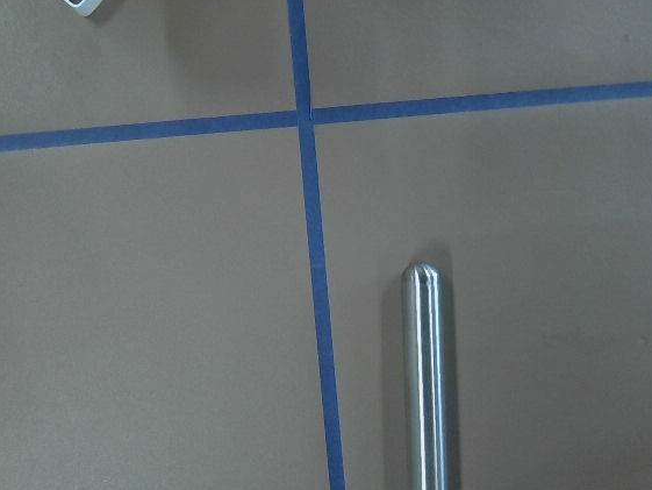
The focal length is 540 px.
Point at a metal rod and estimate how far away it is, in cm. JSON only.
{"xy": [422, 286], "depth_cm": 33.4}
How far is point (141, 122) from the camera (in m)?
0.336
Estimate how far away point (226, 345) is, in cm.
34.7
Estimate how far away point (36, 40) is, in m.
0.331
